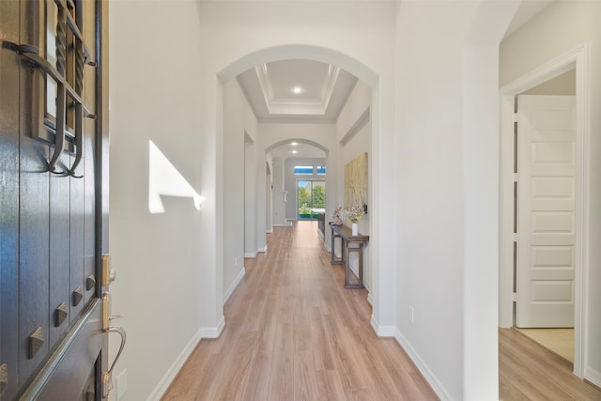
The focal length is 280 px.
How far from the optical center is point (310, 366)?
2170 mm

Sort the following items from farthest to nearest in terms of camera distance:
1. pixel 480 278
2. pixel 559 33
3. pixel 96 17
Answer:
pixel 559 33 → pixel 480 278 → pixel 96 17

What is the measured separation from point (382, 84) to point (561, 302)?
9.32 feet

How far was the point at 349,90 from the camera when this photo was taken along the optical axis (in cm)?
461

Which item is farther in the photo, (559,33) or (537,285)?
(537,285)

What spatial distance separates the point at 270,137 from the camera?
6348 mm

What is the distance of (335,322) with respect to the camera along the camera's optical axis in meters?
2.94

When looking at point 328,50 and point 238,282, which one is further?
point 238,282

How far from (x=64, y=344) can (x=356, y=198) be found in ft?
13.9

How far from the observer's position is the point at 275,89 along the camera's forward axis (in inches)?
207

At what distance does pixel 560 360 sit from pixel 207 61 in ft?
13.2

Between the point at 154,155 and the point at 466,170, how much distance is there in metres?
1.90

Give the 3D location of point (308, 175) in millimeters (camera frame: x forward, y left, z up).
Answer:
(14984, -434, 1378)

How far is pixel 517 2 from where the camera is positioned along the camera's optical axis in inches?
56.0

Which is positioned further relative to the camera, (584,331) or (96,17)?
(584,331)

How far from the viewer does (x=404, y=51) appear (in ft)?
8.14

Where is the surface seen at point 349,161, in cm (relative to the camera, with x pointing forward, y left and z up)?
(510, -91, 71)

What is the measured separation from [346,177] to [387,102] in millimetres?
2739

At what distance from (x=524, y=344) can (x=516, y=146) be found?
75.0 inches

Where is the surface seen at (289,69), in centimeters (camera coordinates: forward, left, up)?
(436, 17, 208)

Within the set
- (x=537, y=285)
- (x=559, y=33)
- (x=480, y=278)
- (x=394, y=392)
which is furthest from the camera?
(x=537, y=285)

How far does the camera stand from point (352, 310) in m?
3.28

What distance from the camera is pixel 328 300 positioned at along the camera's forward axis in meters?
3.60
